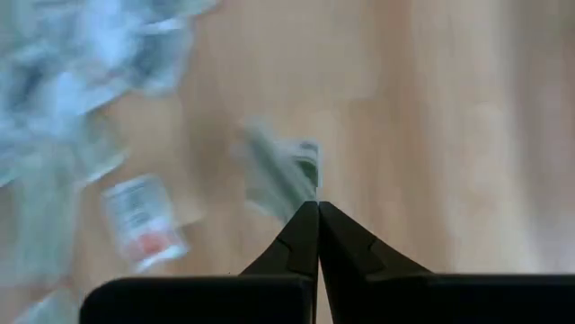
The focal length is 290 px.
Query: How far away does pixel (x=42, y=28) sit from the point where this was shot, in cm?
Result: 16.7 cm
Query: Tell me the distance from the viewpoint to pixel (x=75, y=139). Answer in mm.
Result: 178 mm
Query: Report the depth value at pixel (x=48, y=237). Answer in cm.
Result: 18.6 cm
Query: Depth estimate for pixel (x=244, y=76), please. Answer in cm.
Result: 18.4 cm
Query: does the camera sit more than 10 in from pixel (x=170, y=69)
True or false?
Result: false
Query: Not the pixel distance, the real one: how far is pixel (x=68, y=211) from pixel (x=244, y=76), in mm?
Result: 142 mm
